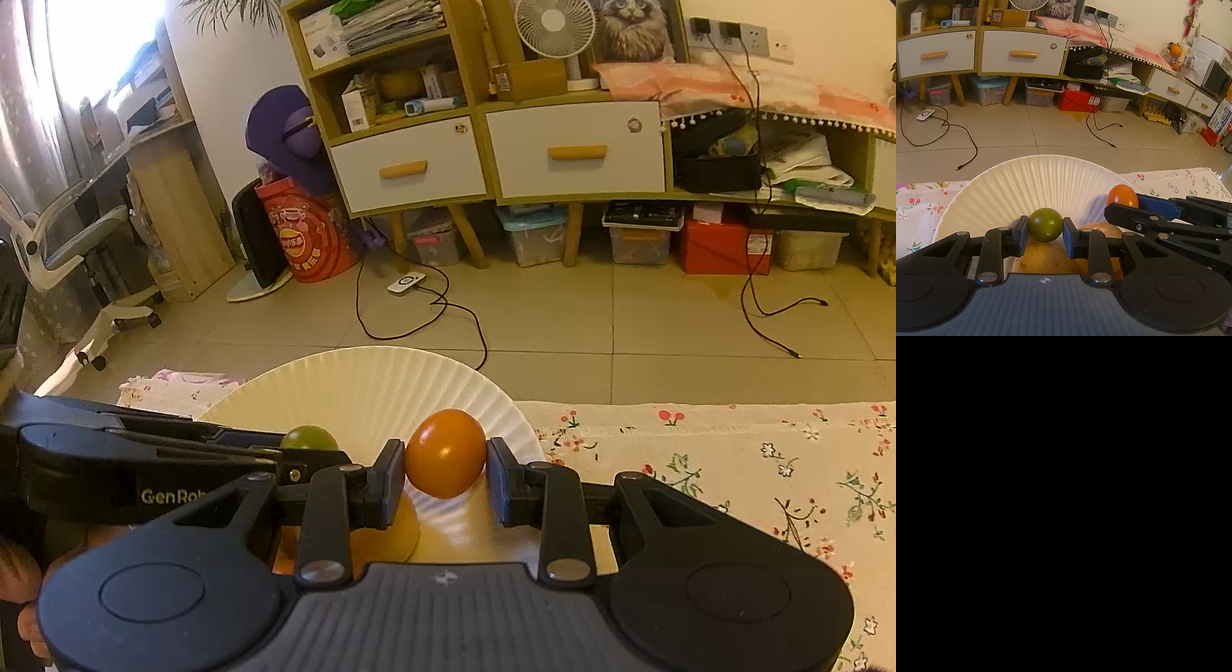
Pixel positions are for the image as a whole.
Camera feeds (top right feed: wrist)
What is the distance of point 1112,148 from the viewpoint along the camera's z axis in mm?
894

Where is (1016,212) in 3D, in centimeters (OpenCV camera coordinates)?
(-4.2, 3.9, 16.4)

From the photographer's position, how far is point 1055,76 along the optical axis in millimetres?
852

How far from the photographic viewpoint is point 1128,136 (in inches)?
39.90

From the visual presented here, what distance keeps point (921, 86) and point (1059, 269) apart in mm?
982

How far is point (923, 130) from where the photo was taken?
66.2cm

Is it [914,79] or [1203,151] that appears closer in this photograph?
[914,79]

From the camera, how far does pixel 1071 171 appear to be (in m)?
0.200

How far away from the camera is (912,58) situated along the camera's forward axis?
0.531 meters

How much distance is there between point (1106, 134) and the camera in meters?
0.962

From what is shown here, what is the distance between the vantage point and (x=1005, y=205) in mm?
160

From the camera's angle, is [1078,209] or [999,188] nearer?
[999,188]

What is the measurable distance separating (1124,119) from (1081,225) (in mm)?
1085

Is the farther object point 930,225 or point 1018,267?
point 930,225

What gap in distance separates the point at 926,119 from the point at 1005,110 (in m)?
0.393

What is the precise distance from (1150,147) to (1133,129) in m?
0.153

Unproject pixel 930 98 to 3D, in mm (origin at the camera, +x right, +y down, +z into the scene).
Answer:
(-668, -364, 759)
